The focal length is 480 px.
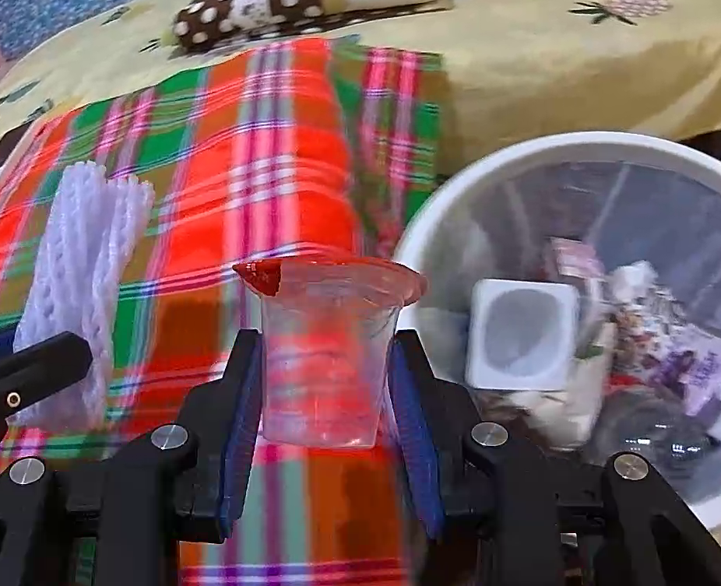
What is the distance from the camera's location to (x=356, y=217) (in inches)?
11.73

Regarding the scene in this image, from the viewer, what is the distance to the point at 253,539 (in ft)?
0.530

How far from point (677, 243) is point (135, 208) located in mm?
320

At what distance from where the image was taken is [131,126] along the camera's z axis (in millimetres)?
390

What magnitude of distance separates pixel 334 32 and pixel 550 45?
33.5 centimetres

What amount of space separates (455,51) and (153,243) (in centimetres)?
45.2

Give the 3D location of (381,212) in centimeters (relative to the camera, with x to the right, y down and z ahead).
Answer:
(1.7, -6.5, 38.2)

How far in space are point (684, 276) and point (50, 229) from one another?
0.364 meters

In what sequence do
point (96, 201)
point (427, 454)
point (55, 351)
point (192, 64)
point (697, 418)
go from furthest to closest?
1. point (192, 64)
2. point (697, 418)
3. point (96, 201)
4. point (55, 351)
5. point (427, 454)

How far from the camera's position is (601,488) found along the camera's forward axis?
0.072 metres

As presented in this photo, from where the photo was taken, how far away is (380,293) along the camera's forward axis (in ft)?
0.357

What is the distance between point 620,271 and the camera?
0.288m

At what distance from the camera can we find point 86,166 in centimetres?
17.1

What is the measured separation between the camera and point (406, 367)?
10.4 centimetres

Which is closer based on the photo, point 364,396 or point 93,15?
point 364,396

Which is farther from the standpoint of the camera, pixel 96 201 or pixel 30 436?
pixel 30 436

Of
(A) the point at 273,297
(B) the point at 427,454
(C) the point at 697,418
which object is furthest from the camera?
(C) the point at 697,418

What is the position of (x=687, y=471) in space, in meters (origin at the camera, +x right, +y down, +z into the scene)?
(0.161, 0.093, 0.185)

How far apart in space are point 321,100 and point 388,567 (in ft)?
1.150

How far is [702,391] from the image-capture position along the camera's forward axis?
0.207 m

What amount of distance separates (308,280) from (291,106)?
29.6 cm

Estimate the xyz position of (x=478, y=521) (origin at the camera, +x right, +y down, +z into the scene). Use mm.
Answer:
(20, 38, 70)
